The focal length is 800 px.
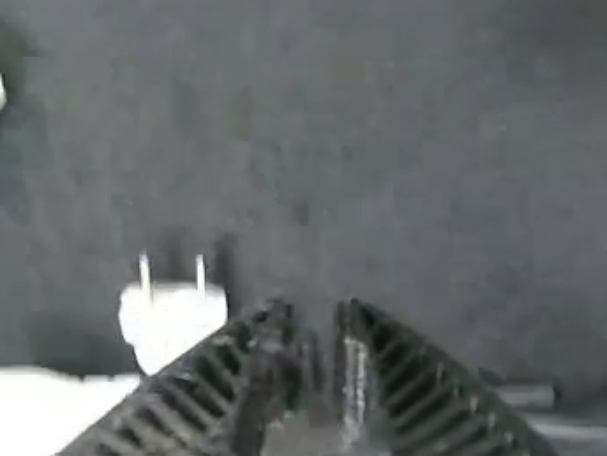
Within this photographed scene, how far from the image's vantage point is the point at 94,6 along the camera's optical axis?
17.1 centimetres

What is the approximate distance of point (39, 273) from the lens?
0.20 metres

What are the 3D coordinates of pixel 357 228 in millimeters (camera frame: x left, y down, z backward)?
(-13, 0, -189)

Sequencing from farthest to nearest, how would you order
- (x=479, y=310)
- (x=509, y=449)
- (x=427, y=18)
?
(x=479, y=310) > (x=427, y=18) > (x=509, y=449)

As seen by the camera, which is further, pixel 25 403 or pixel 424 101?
pixel 25 403

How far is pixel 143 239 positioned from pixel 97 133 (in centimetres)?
2.8

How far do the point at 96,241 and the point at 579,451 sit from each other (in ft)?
0.45

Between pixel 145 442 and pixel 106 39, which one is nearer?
pixel 145 442

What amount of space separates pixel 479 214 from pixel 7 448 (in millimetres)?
138

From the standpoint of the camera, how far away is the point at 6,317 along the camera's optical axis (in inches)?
8.38

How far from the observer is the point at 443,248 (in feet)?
0.62

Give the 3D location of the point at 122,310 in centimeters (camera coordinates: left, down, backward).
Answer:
(4.5, 2.0, -20.3)

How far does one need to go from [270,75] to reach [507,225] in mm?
64

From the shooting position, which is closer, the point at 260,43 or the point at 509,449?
the point at 509,449

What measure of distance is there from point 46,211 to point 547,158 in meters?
0.12

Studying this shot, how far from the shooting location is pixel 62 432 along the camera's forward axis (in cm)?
21.2

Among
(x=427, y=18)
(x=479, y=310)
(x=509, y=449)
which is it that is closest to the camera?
(x=509, y=449)

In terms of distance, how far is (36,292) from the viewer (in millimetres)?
208

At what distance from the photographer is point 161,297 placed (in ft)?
0.66

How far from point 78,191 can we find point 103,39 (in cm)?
3.8

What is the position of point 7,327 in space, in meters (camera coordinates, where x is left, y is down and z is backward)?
(0.076, 0.026, -0.214)

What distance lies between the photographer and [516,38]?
16.3 cm

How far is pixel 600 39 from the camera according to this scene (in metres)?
0.16
